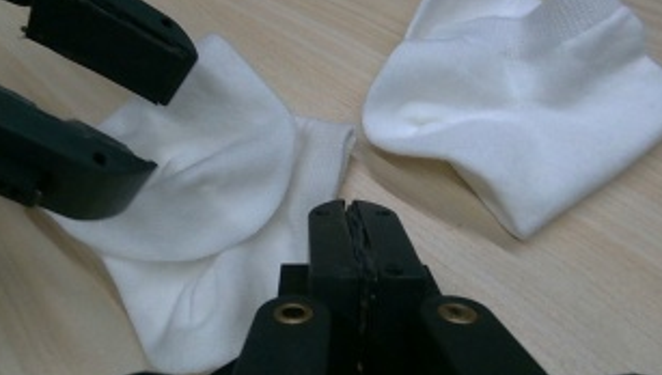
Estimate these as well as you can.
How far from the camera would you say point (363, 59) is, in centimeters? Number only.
19.2
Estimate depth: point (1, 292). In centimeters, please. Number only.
13.9
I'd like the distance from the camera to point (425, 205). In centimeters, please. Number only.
15.3
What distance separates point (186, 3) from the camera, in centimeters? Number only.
21.6
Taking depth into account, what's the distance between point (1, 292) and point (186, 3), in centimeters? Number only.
14.5
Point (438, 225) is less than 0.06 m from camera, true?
no
